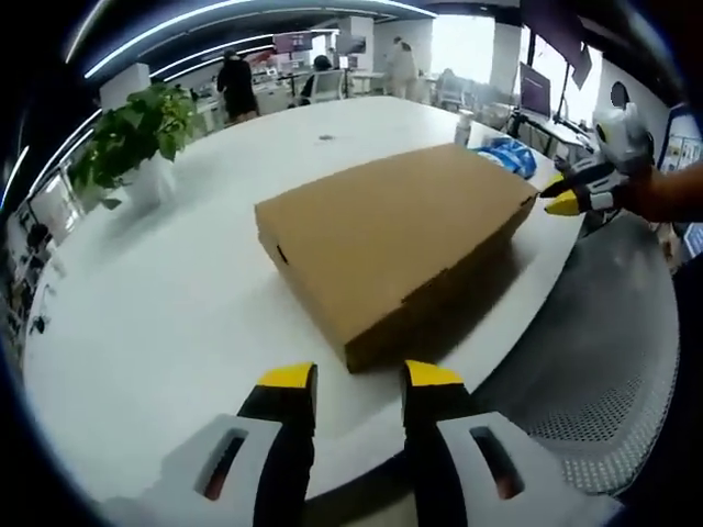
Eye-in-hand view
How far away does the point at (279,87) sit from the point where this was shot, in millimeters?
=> 2256 mm
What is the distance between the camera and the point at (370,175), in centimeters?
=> 22.6 cm
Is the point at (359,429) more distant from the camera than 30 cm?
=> no
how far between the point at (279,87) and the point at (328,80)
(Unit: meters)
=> 0.734 m
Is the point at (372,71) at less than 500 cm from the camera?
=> yes
